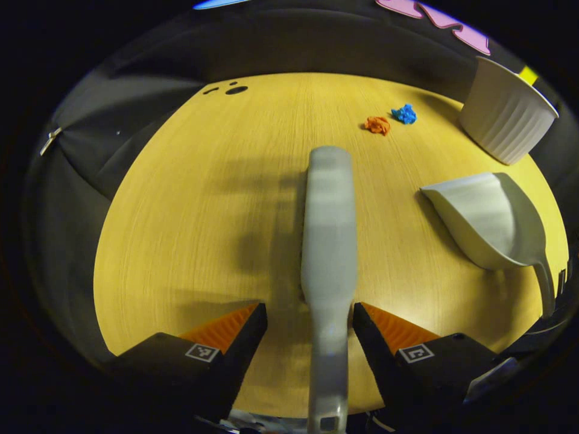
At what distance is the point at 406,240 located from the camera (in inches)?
6.29

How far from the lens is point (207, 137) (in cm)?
25.5

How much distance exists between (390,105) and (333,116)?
0.484 ft

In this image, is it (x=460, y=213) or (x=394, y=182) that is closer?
(x=460, y=213)

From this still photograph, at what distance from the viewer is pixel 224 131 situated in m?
0.26

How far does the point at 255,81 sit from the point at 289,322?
0.53m

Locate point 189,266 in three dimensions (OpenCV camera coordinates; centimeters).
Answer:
(-9.8, 5.3, 16.3)

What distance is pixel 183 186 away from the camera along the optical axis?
8.31 inches

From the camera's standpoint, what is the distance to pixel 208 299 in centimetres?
14.8

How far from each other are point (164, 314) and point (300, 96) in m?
0.42

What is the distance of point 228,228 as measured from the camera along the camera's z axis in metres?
0.18

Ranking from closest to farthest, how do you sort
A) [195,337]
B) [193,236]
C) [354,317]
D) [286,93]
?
[195,337], [354,317], [193,236], [286,93]

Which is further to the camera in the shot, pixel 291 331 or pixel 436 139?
pixel 436 139

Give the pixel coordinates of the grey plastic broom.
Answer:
(328, 241)

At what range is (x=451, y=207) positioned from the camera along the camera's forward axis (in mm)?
144

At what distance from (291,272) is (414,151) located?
0.795ft

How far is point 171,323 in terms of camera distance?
136 millimetres

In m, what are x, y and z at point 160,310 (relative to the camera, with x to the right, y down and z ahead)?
(-0.136, 0.106, 0.142)
